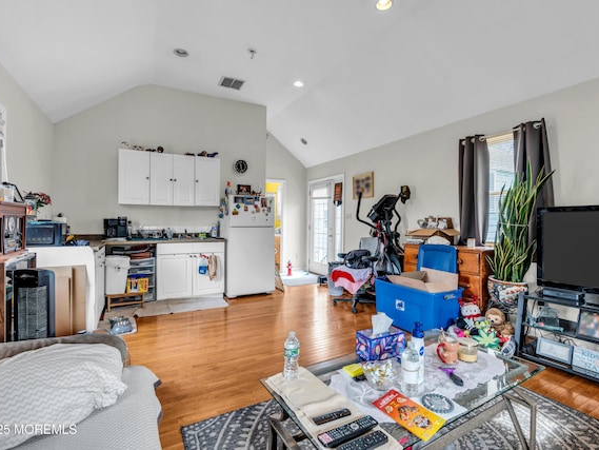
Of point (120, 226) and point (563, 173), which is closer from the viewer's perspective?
point (563, 173)

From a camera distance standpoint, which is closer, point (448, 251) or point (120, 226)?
point (448, 251)

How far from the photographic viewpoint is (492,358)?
1686 millimetres

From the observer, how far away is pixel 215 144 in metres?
4.96

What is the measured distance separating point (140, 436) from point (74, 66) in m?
3.35

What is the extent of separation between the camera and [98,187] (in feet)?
14.4

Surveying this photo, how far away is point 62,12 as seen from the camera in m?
2.28

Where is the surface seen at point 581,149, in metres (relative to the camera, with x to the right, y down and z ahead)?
(2.44, -0.66, 2.64)

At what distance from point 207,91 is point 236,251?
96.1 inches

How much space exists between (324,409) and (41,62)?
11.3 ft

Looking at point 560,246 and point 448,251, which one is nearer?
point 560,246

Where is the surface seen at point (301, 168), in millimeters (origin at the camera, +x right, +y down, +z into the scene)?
(53, -1244, 6833)

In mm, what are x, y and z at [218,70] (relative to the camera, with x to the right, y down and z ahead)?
(-1029, -1974, 4020)

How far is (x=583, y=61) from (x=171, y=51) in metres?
4.00

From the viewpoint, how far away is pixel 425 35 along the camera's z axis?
2.97 metres

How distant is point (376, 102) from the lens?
4.12 meters

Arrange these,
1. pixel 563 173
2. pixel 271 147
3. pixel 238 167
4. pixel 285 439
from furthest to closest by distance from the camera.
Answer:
1. pixel 271 147
2. pixel 238 167
3. pixel 563 173
4. pixel 285 439

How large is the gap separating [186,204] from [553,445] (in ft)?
14.7

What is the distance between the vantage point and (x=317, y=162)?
641cm

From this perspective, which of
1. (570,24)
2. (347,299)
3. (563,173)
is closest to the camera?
(570,24)

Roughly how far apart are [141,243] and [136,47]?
224 centimetres

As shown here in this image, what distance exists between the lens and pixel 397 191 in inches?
181

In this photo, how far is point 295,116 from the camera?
5.50 metres
